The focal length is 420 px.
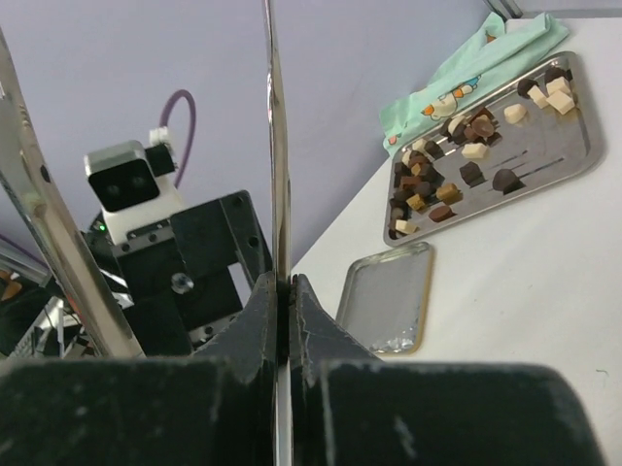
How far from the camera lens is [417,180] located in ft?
2.493

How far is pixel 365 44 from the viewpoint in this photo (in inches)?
33.00

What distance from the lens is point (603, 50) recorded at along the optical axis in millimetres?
620

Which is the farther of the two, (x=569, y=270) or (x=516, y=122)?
(x=516, y=122)

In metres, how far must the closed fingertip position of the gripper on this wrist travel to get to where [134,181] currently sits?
0.193

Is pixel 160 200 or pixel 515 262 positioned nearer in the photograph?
pixel 160 200

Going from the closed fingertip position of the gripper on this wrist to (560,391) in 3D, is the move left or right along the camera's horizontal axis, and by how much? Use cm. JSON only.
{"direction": "right", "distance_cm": 2.9}

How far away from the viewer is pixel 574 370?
1.400 feet

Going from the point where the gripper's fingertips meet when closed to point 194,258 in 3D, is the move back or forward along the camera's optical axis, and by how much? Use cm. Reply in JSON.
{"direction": "forward", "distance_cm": 15.0}

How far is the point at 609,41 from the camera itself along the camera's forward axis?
620 millimetres

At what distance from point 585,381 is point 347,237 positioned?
0.519m

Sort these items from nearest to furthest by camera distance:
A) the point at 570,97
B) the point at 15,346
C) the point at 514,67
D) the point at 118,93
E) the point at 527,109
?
the point at 570,97, the point at 527,109, the point at 514,67, the point at 118,93, the point at 15,346

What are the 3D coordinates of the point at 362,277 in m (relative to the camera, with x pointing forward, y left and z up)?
(0.764, -0.093, -0.080)

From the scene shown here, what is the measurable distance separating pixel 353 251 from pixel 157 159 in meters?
0.576

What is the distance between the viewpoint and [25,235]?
2.788 ft

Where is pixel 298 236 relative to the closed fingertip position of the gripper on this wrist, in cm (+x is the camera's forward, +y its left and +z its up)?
(85.0, 2.1, 0.9)

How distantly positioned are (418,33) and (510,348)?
2.121ft

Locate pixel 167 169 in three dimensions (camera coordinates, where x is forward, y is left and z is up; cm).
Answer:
(30.7, 10.7, 4.7)

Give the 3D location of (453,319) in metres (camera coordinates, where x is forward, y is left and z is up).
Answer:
(0.569, -0.189, -0.116)

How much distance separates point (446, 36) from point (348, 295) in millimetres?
567

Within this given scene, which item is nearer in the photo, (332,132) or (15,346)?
(332,132)

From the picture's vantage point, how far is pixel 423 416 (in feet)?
0.105

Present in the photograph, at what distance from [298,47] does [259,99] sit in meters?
0.125

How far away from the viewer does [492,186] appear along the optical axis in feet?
2.112

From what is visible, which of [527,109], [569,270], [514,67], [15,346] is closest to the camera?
[569,270]

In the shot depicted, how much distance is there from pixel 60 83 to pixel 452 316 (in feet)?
2.511

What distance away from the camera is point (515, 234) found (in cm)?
56.7
